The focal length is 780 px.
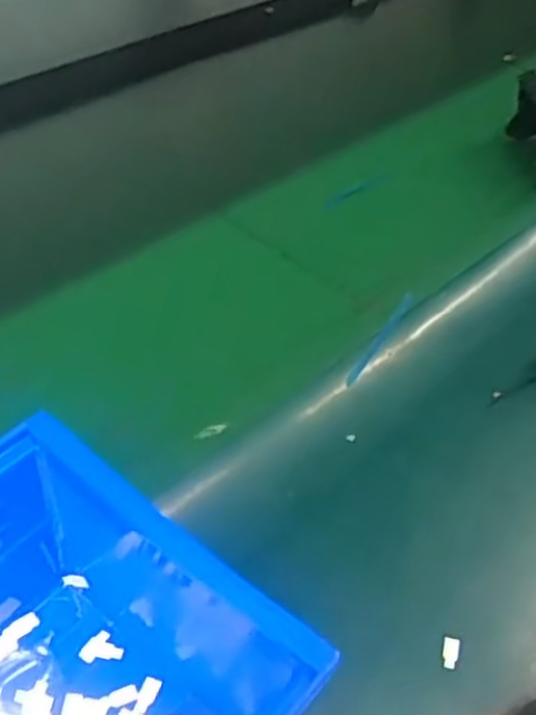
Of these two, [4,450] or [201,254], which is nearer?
[4,450]

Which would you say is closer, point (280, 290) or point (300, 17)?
point (280, 290)

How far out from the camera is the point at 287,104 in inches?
24.98

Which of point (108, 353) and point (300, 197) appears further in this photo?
point (300, 197)

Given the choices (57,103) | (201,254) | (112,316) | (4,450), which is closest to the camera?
(4,450)

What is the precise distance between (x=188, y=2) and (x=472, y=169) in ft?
1.346

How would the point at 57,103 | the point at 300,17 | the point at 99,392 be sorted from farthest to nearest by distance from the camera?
the point at 300,17
the point at 57,103
the point at 99,392

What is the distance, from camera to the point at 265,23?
647 millimetres

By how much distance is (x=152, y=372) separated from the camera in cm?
35.0

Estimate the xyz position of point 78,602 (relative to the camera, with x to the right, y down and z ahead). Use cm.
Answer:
(-6.1, 7.9, 24.8)

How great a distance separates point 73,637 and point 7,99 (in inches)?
15.49

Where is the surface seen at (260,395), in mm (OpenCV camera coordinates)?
(-3, 17, 341)

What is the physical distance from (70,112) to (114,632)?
38.6cm

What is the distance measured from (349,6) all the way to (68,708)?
0.631m

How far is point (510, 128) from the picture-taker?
1.707 feet

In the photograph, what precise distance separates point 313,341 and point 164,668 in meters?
0.177

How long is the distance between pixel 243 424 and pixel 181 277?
0.102 metres

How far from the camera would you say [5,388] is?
1.106ft

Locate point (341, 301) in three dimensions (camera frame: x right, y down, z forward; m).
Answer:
(0.037, -0.028, 0.396)

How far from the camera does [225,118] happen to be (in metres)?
0.597

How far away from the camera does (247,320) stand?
380 millimetres

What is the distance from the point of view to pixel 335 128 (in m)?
0.651

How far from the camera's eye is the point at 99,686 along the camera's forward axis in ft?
0.760
